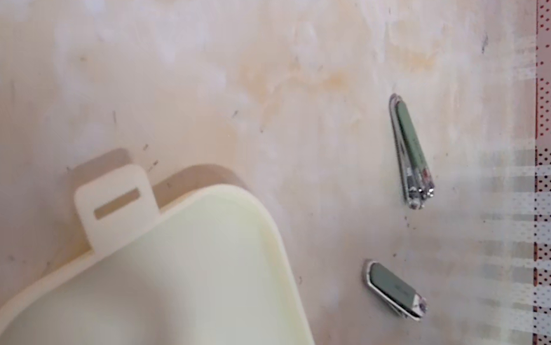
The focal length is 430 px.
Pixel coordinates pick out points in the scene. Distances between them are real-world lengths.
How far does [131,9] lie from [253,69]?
0.050 meters

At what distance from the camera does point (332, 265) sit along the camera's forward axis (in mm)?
189

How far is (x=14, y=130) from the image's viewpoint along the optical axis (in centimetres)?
8.0

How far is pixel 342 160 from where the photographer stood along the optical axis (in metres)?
0.198

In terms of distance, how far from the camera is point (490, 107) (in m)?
0.396

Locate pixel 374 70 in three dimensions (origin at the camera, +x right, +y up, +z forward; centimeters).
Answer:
(4.3, 4.4, 22.6)

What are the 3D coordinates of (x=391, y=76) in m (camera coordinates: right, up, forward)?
(0.053, 0.043, 0.242)

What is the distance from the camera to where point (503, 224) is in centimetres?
43.7

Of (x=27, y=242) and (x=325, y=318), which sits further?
(x=325, y=318)

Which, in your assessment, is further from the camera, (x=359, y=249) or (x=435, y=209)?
(x=435, y=209)

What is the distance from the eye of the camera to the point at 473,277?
0.361 metres

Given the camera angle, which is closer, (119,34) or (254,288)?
(119,34)

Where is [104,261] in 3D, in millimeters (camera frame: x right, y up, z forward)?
(-40, -20, 95)

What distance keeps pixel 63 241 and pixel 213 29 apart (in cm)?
7.5

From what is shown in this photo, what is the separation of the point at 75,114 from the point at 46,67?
0.011 metres

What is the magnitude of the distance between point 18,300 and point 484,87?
0.374 m

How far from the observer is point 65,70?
9.1 cm

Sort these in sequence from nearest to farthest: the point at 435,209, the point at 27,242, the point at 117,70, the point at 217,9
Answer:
1. the point at 27,242
2. the point at 117,70
3. the point at 217,9
4. the point at 435,209

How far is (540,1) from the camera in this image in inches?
24.55

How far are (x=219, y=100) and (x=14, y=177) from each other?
69mm

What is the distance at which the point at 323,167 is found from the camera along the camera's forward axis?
0.605 ft

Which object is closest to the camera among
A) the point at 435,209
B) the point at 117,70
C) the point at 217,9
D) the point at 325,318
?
the point at 117,70

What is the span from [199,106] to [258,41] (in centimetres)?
3.7
